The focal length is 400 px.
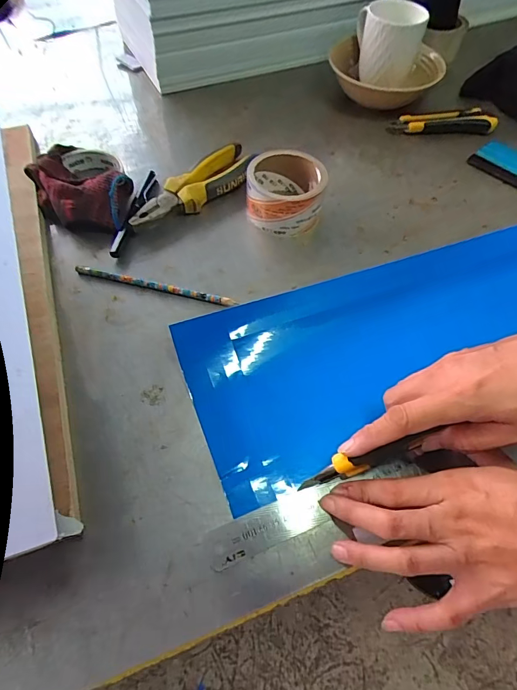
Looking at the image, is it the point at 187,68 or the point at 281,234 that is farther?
the point at 187,68

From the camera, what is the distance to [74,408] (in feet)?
1.14

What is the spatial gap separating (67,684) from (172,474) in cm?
13.9

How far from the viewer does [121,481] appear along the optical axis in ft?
1.04

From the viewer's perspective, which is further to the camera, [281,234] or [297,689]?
[297,689]

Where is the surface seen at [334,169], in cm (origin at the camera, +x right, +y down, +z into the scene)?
(10.1, -23.4, 53.4)

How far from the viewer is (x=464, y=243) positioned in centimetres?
45.1

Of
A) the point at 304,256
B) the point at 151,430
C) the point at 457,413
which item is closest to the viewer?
the point at 457,413

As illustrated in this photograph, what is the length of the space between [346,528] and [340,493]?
25mm

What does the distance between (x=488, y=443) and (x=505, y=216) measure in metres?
0.35

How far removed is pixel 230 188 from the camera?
0.49 m

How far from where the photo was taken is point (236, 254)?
1.445 feet

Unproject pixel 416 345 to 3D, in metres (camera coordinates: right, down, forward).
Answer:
(0.154, 0.001, 0.390)

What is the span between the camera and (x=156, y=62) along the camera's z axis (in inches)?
22.69

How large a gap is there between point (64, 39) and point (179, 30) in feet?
0.91

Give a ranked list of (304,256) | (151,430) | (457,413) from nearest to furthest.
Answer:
(457,413) < (151,430) < (304,256)

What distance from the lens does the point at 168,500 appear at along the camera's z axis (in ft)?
1.02

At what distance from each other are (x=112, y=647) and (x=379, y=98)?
67.8cm

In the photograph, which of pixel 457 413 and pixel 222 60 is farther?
pixel 222 60

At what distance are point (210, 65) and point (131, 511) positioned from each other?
2.106ft

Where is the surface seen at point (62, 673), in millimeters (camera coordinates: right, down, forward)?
(-124, 208, 253)

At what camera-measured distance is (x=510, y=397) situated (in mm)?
256

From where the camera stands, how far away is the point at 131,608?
0.901ft
